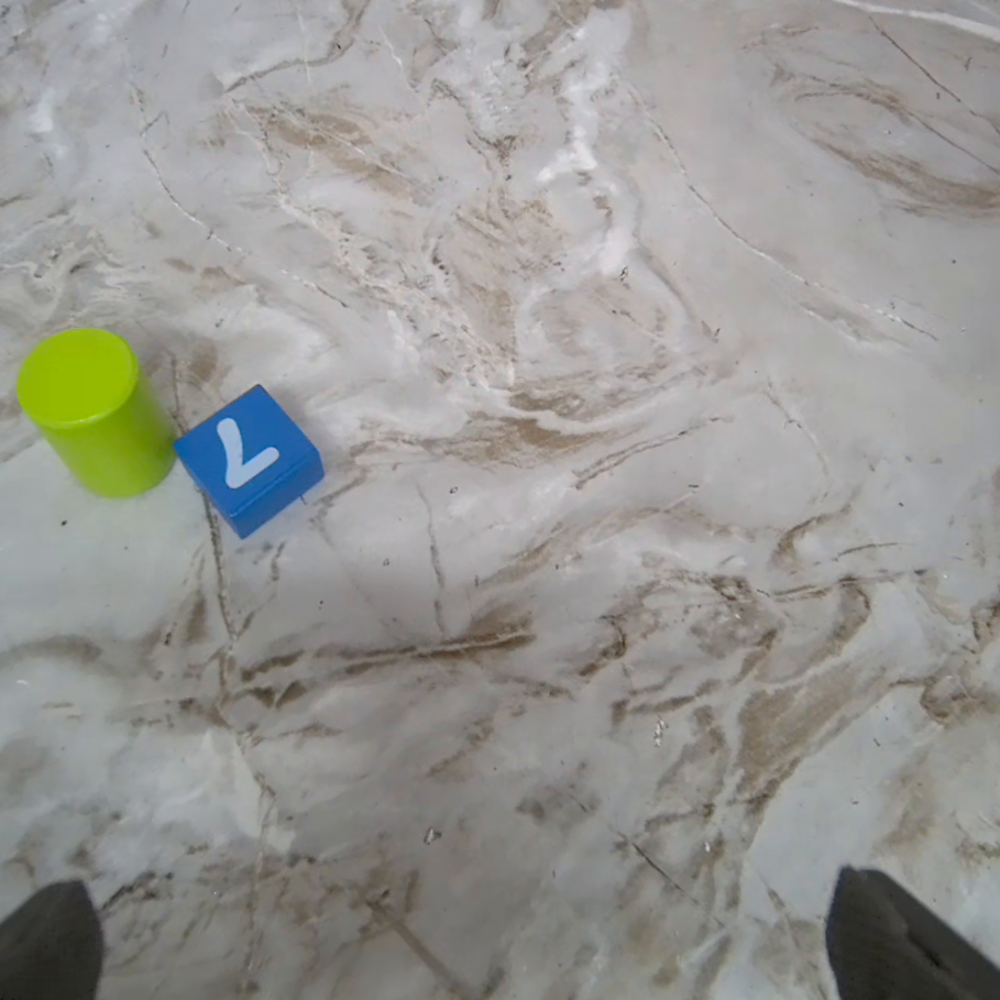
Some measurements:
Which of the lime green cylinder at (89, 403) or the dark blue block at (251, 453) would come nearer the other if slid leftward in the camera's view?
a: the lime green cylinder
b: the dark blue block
b: the dark blue block
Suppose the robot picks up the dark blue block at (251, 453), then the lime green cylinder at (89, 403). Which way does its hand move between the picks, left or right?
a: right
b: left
b: left
